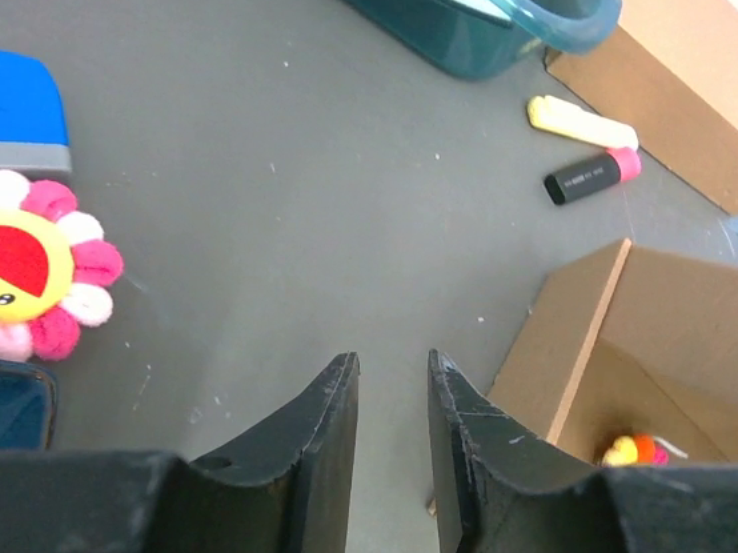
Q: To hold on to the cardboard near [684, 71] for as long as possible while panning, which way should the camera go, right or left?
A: right
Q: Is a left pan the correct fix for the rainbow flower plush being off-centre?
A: yes
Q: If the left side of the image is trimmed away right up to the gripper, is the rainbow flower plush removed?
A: yes
